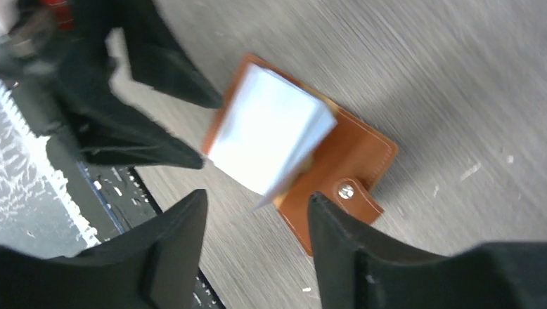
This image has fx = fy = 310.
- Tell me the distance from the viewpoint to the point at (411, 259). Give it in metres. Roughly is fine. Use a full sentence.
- Measured from the camera, the point at (411, 259) is 0.07 m away.
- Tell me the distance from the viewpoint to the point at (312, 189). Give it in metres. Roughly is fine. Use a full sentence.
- Measured from the camera, the point at (312, 189) is 0.25 m away.
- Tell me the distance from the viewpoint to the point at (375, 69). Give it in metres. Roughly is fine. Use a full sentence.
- Measured from the camera, the point at (375, 69) is 0.24 m away.
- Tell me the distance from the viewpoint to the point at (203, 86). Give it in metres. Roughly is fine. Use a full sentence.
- Measured from the camera, the point at (203, 86) is 0.23 m away.
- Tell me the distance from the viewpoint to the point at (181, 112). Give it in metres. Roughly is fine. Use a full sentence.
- Measured from the camera, the point at (181, 112) is 0.30 m away.
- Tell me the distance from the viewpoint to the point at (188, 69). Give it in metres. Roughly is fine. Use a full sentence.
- Measured from the camera, the point at (188, 69) is 0.22 m away.
